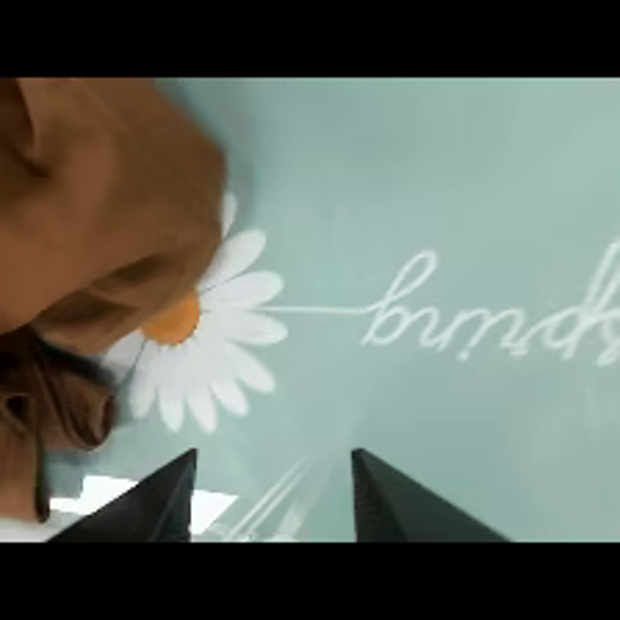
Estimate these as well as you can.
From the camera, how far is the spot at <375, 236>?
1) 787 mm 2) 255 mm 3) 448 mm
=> 2)
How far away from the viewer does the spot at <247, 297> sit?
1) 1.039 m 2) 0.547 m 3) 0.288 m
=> 3)
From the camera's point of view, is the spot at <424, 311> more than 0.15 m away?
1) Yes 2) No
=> 1)
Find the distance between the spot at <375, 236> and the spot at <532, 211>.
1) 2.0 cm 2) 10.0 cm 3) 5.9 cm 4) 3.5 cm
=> 3)
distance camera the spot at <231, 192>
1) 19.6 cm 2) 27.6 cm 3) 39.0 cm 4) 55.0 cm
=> 2)
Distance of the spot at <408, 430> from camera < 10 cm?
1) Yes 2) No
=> 2)
